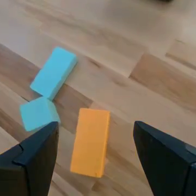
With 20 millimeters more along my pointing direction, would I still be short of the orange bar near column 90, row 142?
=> Yes.
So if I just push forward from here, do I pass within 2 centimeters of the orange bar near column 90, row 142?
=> No.
